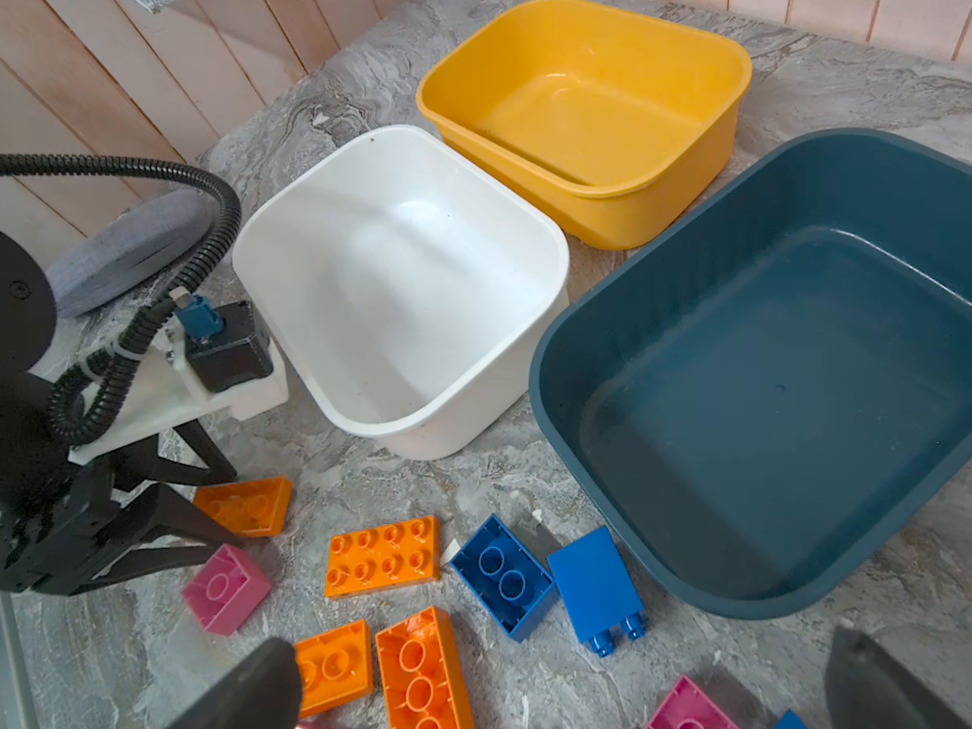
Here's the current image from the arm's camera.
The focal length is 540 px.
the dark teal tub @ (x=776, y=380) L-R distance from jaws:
13 centimetres right
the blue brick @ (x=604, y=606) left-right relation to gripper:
Right
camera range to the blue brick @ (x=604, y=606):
24 centimetres
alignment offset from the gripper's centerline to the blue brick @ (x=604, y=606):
2 centimetres right, 11 centimetres down
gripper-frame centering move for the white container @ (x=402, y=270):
11 centimetres left, 4 centimetres down
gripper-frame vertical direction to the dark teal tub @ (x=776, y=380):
Down
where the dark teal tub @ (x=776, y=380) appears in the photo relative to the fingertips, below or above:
Above
